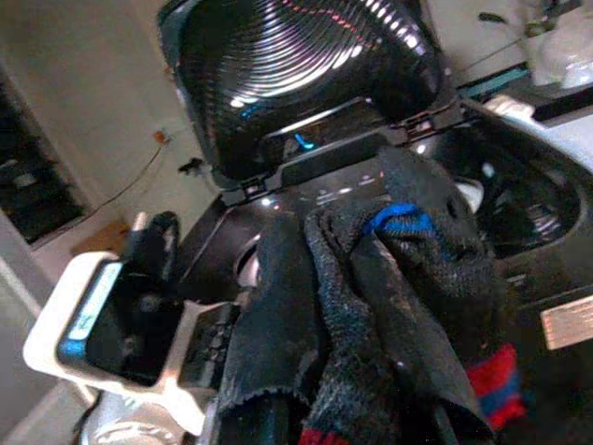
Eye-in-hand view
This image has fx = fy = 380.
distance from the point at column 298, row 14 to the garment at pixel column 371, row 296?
67.2 cm
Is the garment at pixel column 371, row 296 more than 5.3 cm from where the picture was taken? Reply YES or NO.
YES
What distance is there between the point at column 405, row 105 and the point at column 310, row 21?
21.5 cm
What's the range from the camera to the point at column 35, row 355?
12.9 cm
